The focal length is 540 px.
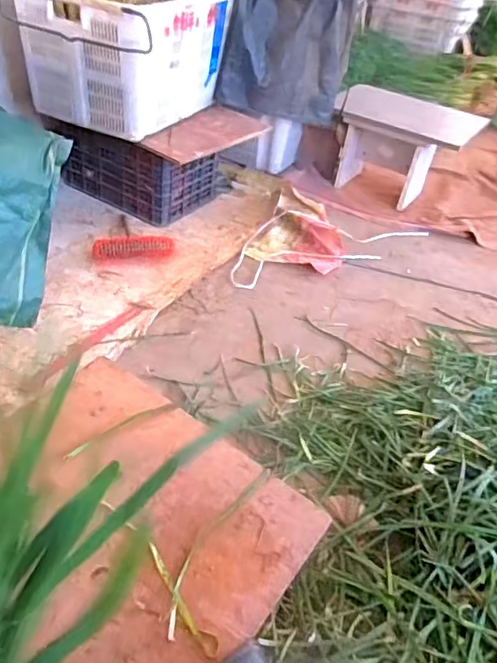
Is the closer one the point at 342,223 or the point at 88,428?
the point at 88,428

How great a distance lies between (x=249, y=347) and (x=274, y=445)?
0.288 m

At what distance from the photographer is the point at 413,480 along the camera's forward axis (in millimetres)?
980

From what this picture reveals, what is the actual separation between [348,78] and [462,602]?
2301 mm

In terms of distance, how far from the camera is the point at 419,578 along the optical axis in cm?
88.4

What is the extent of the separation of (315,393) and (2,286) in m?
0.746

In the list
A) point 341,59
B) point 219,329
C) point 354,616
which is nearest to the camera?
point 354,616

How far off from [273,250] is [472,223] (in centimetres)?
68.5

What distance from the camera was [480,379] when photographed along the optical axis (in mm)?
1247

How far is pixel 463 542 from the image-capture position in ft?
2.901

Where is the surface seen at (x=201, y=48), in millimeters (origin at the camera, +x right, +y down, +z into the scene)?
(-133, -805, 1502)

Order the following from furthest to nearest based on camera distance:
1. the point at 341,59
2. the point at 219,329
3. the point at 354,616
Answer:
the point at 341,59
the point at 219,329
the point at 354,616

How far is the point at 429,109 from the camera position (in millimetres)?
1807

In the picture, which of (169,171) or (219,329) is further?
(169,171)

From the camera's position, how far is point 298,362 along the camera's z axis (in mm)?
1253

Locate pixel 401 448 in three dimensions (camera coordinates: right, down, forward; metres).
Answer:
(0.295, 0.226, 1.059)

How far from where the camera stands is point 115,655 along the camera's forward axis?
1.642 feet

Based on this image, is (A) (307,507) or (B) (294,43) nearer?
(A) (307,507)

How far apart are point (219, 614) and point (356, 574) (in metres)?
0.428

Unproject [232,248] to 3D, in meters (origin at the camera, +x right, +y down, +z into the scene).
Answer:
(-0.048, -0.242, 1.564)

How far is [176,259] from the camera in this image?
1.476m

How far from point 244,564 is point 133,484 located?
0.501ft

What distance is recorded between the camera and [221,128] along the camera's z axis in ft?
5.277
